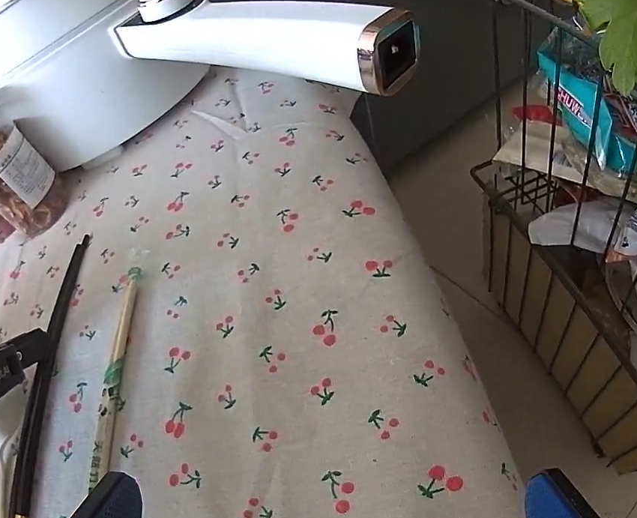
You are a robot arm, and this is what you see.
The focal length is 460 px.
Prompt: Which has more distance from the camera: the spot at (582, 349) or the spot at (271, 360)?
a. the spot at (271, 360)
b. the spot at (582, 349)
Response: b

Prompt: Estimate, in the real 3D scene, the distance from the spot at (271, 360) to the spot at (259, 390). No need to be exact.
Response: 16 mm.

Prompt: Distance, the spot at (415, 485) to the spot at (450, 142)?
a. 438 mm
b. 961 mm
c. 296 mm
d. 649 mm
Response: d

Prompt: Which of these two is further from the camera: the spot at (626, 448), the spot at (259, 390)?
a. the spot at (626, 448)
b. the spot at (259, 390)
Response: a

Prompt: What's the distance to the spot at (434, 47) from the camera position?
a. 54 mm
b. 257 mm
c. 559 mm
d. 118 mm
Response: c

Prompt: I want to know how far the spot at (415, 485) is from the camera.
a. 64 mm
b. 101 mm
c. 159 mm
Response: c

